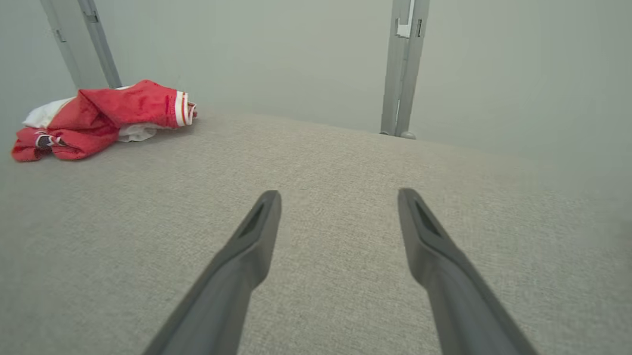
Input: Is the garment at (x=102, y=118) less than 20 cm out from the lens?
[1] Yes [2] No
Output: [2]
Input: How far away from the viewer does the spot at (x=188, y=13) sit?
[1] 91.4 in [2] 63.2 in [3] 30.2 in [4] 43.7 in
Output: [3]
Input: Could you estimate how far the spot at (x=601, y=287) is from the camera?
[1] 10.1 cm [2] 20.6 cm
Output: [2]
